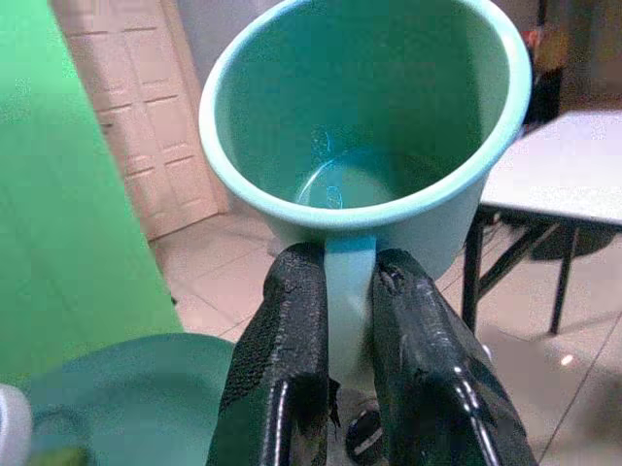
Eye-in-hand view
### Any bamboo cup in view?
Nope.

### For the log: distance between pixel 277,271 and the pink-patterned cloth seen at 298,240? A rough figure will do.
The camera can't see the pink-patterned cloth from here.

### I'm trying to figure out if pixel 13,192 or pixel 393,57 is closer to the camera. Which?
It looks like pixel 393,57 is nearer.

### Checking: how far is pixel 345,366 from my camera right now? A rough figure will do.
Roughly 3 inches.

